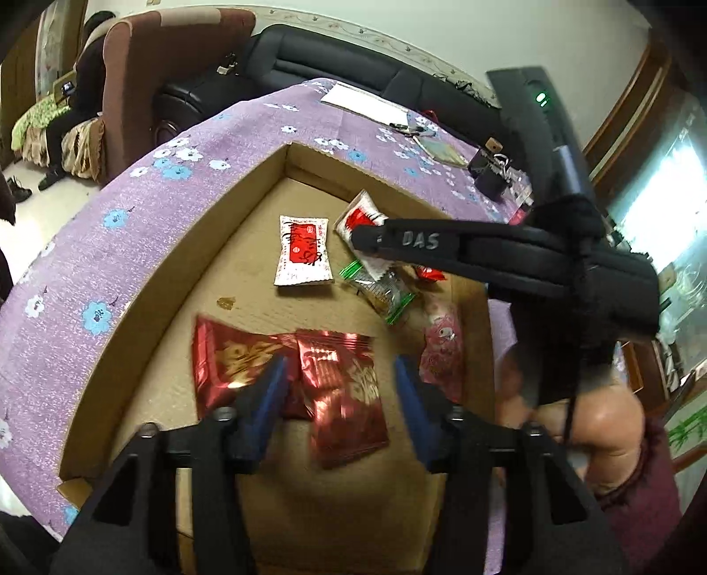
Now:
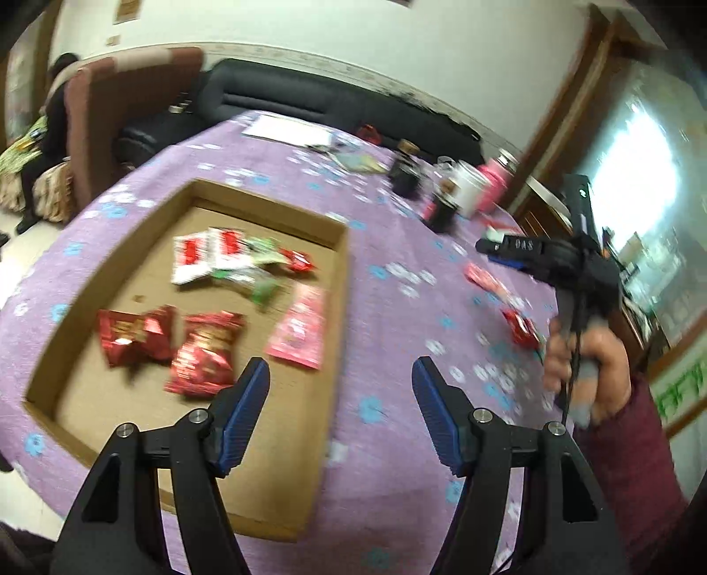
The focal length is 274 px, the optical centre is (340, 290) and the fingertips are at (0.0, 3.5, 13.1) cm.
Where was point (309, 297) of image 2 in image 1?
[452, 318]
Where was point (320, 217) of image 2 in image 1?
[438, 213]
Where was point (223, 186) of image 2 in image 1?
[327, 156]
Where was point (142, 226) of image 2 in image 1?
[232, 194]
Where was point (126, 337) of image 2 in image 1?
[242, 376]
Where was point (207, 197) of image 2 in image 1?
[304, 166]
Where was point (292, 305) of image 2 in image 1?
[433, 327]
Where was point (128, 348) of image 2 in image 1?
[244, 392]
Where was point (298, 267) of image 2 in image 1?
[423, 273]
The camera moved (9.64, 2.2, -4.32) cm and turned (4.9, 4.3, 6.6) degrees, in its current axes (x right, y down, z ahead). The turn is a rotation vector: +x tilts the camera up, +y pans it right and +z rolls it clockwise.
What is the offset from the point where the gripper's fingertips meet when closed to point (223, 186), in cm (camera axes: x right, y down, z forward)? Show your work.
In image 1: (327, 156)
Lens distortion: too large to triangulate
Depth by eye ~ 27.5 cm
Right of the camera ~ -13.3 cm
Down from the camera ~ -11.8 cm
From the fingertips = (right, down, depth) - fingertips = (-13.3, -11.8, 27.5) - (0.0, 3.5, 13.1) = (-13.3, -15.3, 14.4) cm
Is that point where the fingertips would close? no
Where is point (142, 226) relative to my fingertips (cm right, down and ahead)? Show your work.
In image 1: (232, 194)
Lens distortion: too large to triangulate
Depth by eye ~ 20.5 cm
Right of the camera ~ -18.8 cm
Down from the camera ~ -6.1 cm
From the fingertips = (right, down, depth) - fingertips = (-18.8, -6.1, 20.5) - (0.0, 3.5, 13.1) = (-18.8, -9.6, 7.4) cm
Is that point where the fingertips would close? no
